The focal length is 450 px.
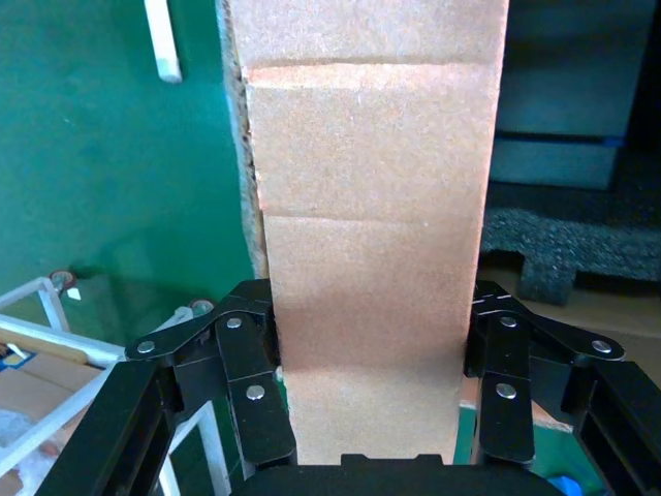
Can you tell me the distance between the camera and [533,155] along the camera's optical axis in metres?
0.406

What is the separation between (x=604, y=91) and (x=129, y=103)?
1226 millimetres

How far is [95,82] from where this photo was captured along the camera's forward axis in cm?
127.6

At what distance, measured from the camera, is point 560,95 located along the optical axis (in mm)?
398

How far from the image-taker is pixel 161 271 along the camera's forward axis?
1.585 m

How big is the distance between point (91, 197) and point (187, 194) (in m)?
0.426

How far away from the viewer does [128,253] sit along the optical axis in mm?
1608

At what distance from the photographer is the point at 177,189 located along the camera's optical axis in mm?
1362

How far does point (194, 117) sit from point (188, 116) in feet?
0.064

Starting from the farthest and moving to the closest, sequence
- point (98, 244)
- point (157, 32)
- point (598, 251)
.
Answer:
point (98, 244) > point (157, 32) > point (598, 251)

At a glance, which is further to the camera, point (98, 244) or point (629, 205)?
point (98, 244)

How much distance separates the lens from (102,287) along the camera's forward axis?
1776 millimetres

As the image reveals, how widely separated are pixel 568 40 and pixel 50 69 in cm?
143.3

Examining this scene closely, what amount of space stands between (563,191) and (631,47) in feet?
0.408

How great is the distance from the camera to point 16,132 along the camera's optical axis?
4.968 feet

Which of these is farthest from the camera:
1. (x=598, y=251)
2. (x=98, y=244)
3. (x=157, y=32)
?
(x=98, y=244)

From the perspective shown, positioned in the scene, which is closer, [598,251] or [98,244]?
[598,251]

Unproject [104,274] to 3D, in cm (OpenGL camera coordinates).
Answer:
(-87.2, -10.2, -172.8)

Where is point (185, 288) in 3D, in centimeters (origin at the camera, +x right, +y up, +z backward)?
(-51.2, -14.4, -158.3)

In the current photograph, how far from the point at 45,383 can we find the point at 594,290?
4.124 feet

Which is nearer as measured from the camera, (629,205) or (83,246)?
(629,205)

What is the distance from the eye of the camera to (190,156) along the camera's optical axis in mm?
1278

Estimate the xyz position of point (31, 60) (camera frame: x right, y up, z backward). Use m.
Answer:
(-0.888, 0.556, -1.327)
